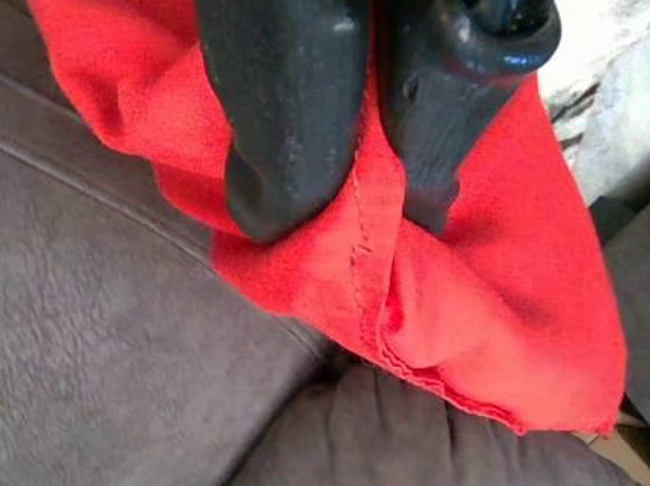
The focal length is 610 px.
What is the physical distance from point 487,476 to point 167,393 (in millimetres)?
150

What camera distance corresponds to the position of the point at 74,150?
234 mm

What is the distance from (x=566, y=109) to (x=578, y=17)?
5.43 inches

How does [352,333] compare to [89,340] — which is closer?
[352,333]

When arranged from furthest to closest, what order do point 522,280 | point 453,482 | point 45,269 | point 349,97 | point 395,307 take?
point 453,482 > point 45,269 > point 522,280 > point 395,307 > point 349,97

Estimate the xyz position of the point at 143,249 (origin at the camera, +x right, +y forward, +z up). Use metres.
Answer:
(-0.075, 0.246, -0.003)

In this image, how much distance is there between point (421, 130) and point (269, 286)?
0.04 m

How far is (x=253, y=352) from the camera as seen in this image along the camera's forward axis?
0.29 m

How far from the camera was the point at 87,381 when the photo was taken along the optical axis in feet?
0.79

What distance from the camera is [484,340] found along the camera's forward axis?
4.32 inches

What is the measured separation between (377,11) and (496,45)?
0.042 feet

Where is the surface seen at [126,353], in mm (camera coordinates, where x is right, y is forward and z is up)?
(-83, 247, -46)

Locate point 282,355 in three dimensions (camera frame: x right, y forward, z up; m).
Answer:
(-0.022, 0.305, -0.058)

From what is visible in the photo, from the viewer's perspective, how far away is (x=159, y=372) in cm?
26.1

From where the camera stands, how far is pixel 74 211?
0.23 metres

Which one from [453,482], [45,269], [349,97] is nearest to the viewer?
[349,97]

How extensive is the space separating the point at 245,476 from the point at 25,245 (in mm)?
166

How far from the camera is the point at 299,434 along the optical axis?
0.971 feet

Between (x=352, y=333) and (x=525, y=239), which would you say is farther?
(x=525, y=239)

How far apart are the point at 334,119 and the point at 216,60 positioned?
0.01 m

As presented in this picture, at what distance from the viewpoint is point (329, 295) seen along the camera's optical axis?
0.272 ft

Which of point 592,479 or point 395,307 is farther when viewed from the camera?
point 592,479

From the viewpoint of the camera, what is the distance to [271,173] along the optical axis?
69 millimetres
